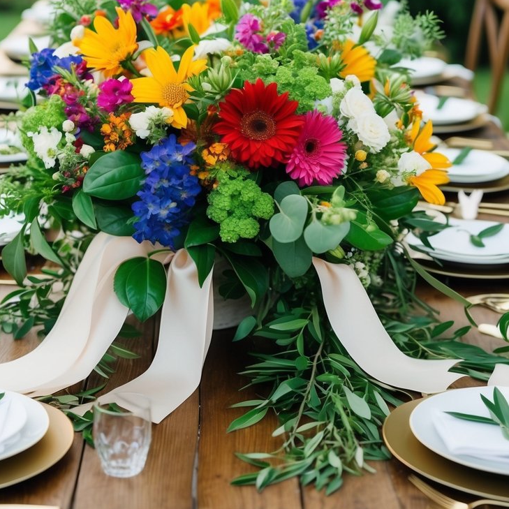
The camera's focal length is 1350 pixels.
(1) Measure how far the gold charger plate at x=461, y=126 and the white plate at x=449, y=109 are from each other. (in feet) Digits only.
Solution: 0.3
